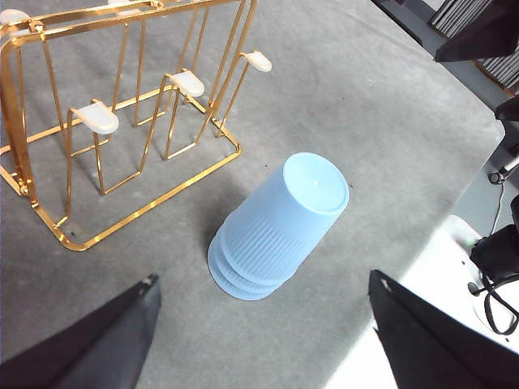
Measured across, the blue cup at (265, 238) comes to 7 cm.
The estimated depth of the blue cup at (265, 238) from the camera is 29 cm.
